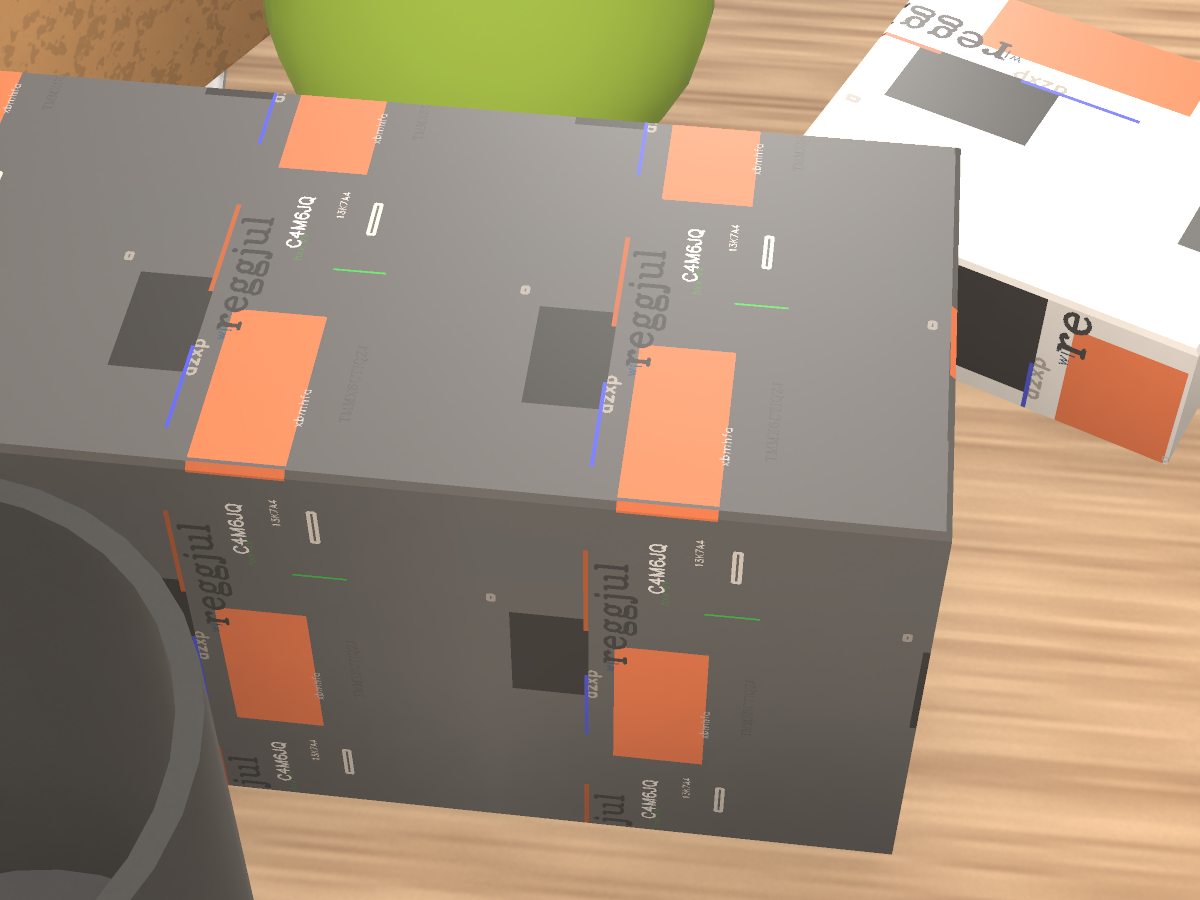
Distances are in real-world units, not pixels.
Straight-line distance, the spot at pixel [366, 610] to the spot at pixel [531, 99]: 112 mm.
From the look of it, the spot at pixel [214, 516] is 279 mm from the camera.
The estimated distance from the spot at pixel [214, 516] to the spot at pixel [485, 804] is 68 mm.
